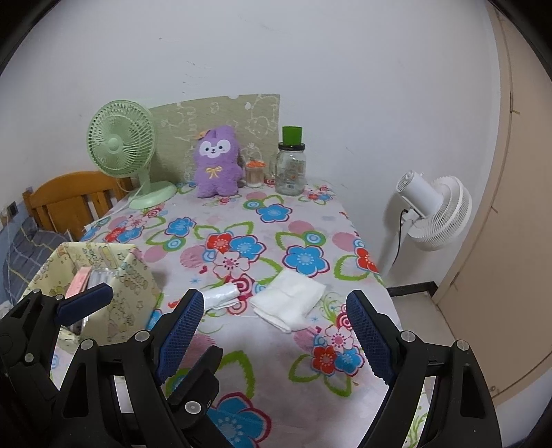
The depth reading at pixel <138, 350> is 6.3 cm.
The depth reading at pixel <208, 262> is 36.3 cm.
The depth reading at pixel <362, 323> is 9.2 cm.
